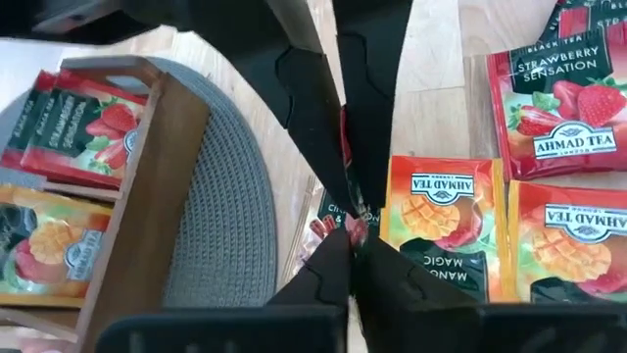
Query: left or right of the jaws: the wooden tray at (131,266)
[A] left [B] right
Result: A
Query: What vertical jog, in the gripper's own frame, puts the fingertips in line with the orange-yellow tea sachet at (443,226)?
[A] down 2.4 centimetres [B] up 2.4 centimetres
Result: A
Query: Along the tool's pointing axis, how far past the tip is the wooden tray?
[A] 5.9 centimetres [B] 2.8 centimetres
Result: A
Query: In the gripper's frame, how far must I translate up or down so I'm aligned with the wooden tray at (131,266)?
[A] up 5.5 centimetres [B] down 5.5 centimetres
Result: B
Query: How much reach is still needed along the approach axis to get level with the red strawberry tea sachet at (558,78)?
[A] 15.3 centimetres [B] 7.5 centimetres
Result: B
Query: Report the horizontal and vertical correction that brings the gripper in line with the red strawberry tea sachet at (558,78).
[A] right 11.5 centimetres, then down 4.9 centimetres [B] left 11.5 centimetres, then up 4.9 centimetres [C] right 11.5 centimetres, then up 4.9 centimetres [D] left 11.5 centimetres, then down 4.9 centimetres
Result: C
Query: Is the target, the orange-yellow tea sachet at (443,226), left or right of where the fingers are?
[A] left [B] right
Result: B
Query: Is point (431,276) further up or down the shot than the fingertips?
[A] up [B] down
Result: B
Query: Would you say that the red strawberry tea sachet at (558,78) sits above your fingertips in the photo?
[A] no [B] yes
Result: B
